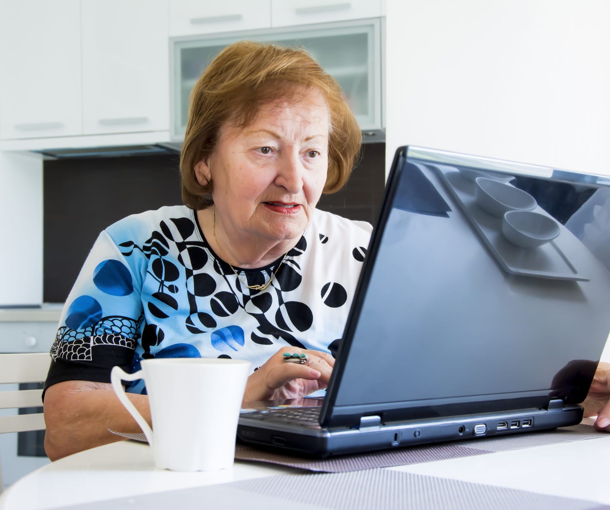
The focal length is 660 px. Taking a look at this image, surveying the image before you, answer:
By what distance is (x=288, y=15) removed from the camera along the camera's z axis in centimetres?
280

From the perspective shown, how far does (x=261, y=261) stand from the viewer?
1249 mm

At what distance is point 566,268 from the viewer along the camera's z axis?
0.64 m

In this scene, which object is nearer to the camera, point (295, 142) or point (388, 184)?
point (388, 184)

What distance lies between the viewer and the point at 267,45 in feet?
4.13

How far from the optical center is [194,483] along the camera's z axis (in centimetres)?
53

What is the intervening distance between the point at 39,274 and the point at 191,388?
307 cm

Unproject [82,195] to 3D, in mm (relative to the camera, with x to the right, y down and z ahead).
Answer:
(-1138, -305, 3381)

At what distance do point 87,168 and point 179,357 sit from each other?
8.18 ft

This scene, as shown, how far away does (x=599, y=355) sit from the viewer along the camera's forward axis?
755mm

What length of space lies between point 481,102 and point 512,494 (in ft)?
5.42

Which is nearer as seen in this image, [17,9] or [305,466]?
[305,466]

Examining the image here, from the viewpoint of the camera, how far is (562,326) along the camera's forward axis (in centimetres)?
67

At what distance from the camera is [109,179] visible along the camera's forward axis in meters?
3.36

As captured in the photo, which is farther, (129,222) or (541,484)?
(129,222)

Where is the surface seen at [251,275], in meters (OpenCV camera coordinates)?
(-0.10, 0.04, 1.22)

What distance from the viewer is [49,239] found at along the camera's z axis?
339cm

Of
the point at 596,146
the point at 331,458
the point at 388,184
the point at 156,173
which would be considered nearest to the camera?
the point at 388,184

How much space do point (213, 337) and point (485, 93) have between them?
4.16 ft

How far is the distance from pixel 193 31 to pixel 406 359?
2.62 m

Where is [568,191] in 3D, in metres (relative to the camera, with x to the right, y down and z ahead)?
(0.25, -0.06, 0.62)

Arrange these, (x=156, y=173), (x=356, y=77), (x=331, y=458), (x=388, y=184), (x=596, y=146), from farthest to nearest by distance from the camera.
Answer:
(x=156, y=173)
(x=356, y=77)
(x=596, y=146)
(x=331, y=458)
(x=388, y=184)

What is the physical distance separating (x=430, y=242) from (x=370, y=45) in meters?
2.34
